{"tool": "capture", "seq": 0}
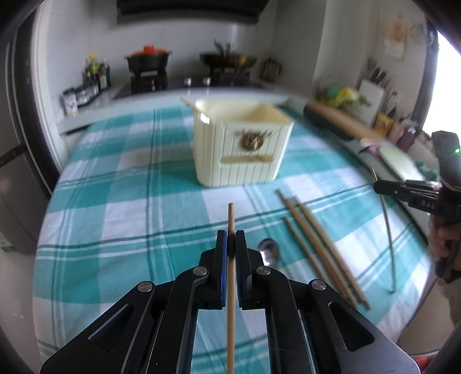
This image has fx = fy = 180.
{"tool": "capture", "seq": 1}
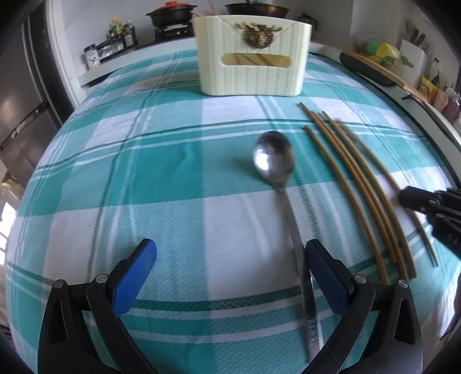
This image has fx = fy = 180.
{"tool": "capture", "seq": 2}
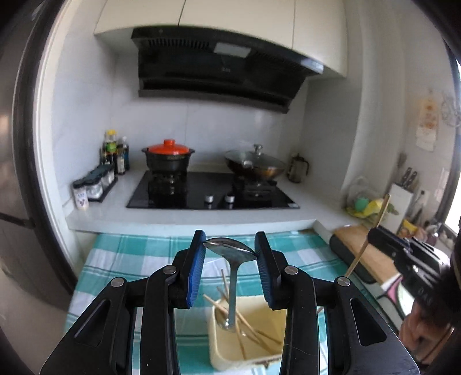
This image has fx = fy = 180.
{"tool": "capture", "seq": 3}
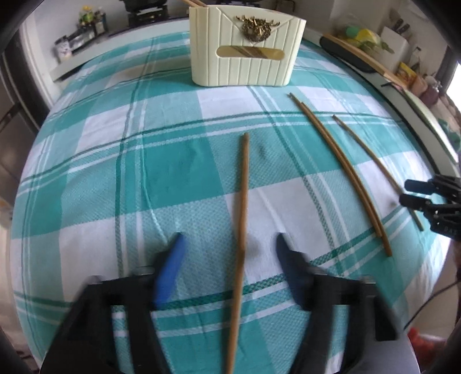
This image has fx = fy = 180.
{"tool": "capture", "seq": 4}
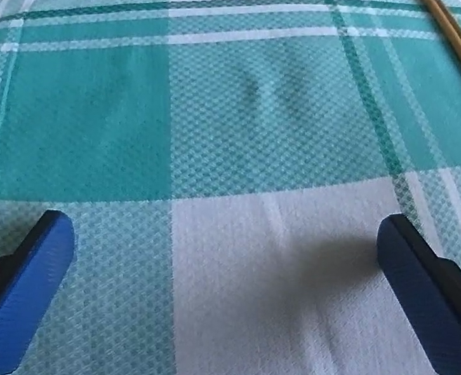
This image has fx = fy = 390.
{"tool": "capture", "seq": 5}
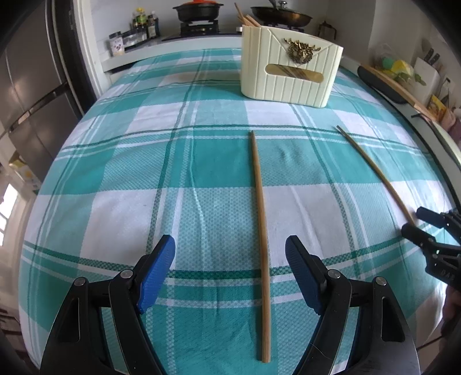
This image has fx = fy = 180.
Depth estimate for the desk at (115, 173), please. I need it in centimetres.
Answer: I'd estimate 17.4 centimeters.
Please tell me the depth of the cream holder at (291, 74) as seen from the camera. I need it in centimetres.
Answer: 22.1 centimeters or so.
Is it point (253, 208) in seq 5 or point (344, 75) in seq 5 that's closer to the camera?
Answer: Should be point (253, 208) in seq 5.
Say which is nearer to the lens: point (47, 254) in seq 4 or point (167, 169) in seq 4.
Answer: It's point (47, 254) in seq 4.
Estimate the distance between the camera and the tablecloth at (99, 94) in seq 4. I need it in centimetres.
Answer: 14.1 centimeters from the camera.
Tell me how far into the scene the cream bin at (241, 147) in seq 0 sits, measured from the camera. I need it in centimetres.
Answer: The camera is 27.2 centimeters from the cream bin at (241, 147) in seq 0.
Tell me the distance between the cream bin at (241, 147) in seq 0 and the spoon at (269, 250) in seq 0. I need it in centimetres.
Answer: My estimate is 15.9 centimeters.
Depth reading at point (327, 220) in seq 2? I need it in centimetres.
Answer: Roughly 70.7 centimeters.
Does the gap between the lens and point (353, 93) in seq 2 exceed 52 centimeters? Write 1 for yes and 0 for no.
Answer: 1
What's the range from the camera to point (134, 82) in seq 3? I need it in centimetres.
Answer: 23.8 centimeters.
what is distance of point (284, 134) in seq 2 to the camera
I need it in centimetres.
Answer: Around 113.2 centimeters.
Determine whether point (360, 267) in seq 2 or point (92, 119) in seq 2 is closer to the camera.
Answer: Point (360, 267) in seq 2 sits closer.
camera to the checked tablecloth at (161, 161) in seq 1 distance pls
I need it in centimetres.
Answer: Roughly 16.1 centimeters.
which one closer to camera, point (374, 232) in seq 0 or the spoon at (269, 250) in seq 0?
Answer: The spoon at (269, 250) in seq 0 is closer to the camera.
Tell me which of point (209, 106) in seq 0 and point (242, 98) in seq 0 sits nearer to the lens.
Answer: Point (209, 106) in seq 0 is nearer the lens.
